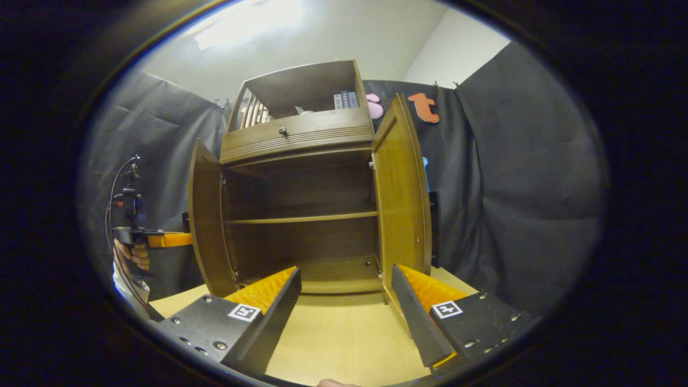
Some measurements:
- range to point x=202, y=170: 41.3 centimetres
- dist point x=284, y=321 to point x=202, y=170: 56.7 centimetres
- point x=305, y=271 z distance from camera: 74.9 centimetres
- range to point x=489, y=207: 78.8 centimetres
